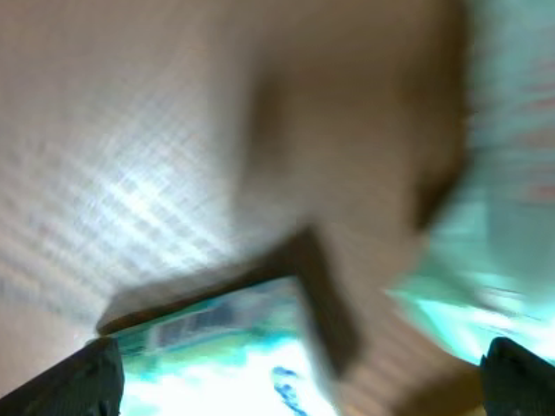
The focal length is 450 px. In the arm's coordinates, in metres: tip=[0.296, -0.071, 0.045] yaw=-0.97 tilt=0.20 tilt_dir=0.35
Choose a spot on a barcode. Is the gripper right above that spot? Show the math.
Barcode: at (205, 323)
Going straight down, the gripper lands at: (290, 288)
Offset right in the image ≈ -0.025 m
Offset up in the image ≈ -0.012 m
Image right, in the arm's axes = (cos(yaw), sin(yaw)) = (cos(-0.97), sin(-0.97)) = (0.565, -0.825)
Image up, in the arm's axes = (-sin(yaw), cos(yaw)) = (0.825, 0.565)
Move = offset right · image right + offset up · image up = -0.025 · (0.565, -0.825) + (-0.012) · (0.825, 0.565) = (-0.024, 0.014) m
New position = tip + move = (0.296, -0.071) + (-0.024, 0.014) = (0.272, -0.057) m
Distance to move = √((-0.024)² + 0.014²) = 0.028 m
Lined up (within 0.02 m)? 0.028 ≥ 0.02, so no
